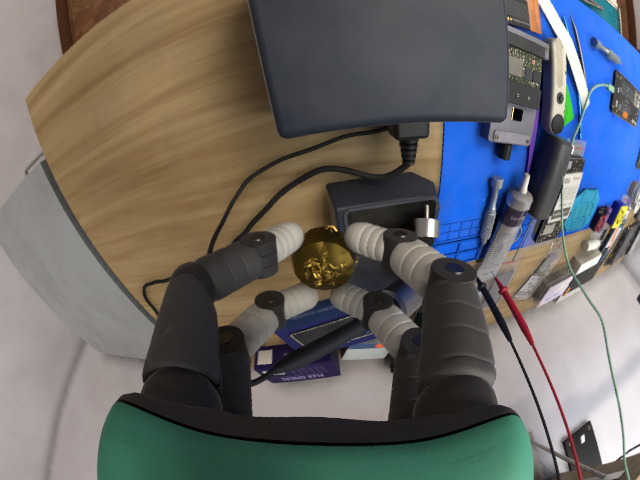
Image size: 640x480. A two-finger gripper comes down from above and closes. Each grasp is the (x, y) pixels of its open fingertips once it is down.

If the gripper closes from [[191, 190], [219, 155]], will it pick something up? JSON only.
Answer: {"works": false, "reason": "misses"}

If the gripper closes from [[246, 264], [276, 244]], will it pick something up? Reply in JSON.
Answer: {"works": false, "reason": "misses"}

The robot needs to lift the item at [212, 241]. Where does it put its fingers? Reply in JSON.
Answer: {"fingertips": [[200, 239], [241, 213]]}

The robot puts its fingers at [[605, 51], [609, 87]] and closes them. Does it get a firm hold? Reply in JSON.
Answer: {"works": false, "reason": "finger_hits_object"}

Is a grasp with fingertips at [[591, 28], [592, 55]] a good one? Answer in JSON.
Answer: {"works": false, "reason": "off_balance"}

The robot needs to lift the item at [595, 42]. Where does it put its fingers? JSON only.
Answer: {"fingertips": [[603, 61], [604, 41]]}

